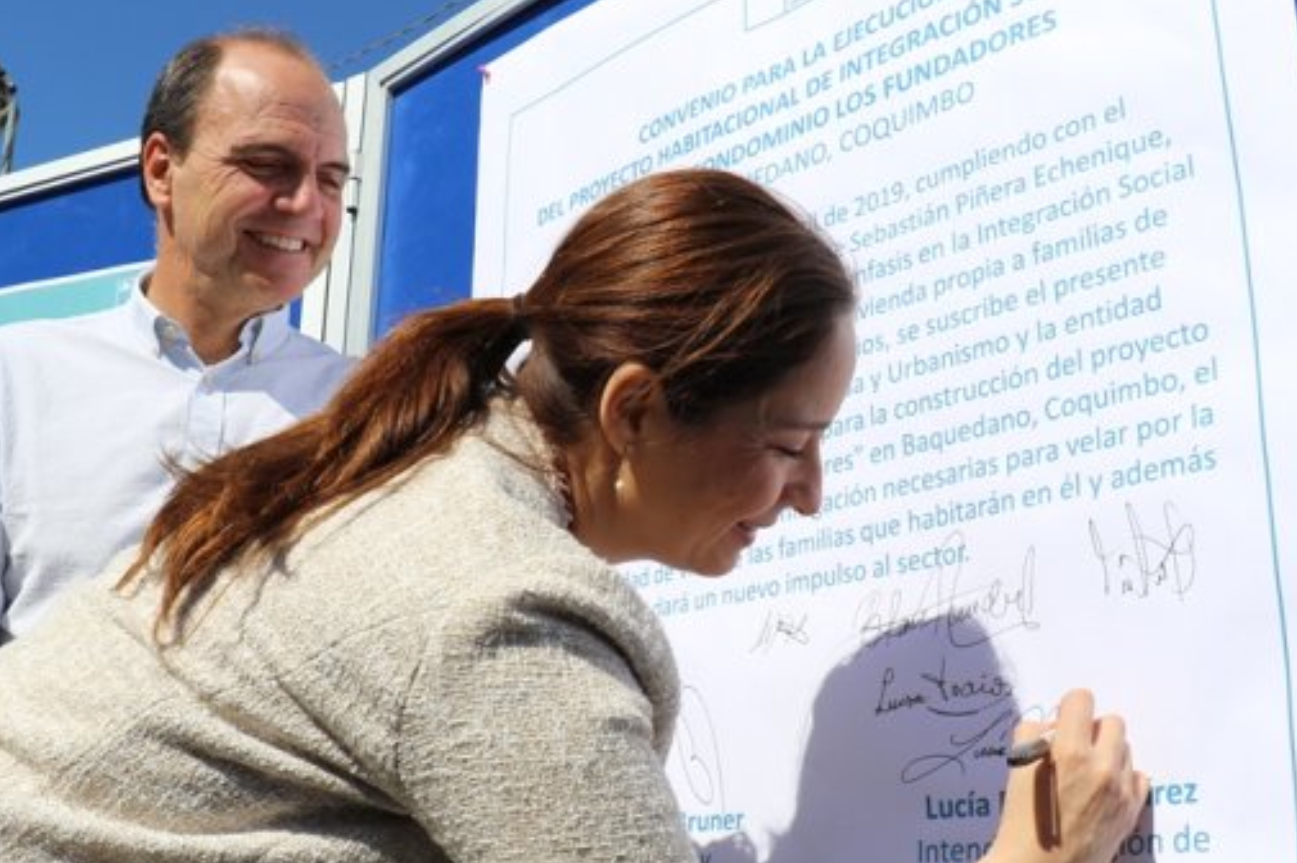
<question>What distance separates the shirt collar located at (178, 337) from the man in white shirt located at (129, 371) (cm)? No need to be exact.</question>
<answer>6 cm</answer>
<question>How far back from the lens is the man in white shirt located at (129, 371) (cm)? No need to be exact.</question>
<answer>262 cm</answer>
